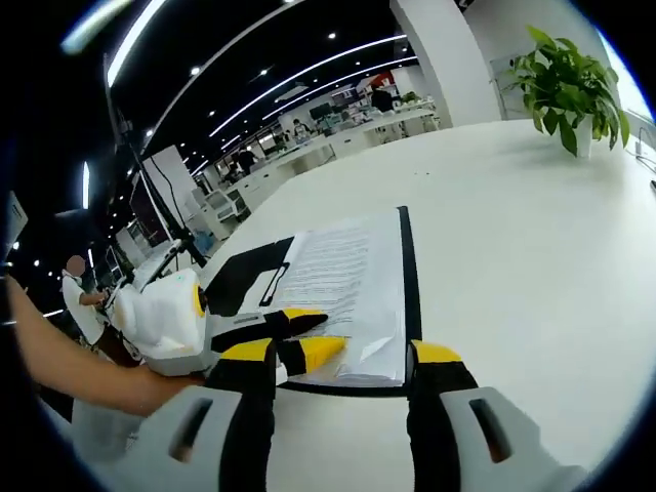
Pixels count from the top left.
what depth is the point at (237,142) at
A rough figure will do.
Around 199 inches
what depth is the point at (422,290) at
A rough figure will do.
Around 9 inches
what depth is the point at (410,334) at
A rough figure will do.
Around 7 inches
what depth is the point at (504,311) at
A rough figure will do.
Around 6 inches
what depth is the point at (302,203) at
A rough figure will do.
Around 26 inches
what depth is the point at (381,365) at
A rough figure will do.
Around 6 inches
